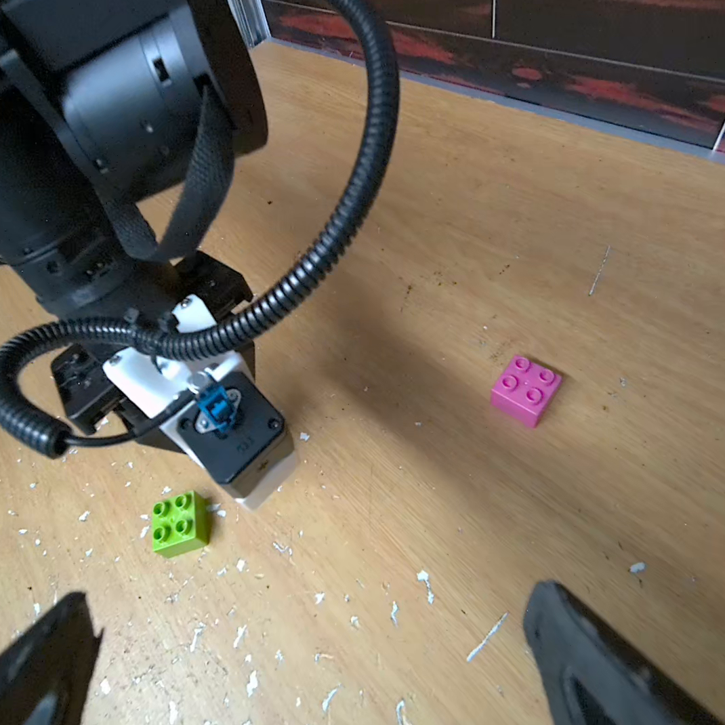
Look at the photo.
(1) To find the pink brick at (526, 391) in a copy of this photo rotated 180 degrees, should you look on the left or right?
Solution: left
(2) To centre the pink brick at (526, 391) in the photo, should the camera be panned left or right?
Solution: right
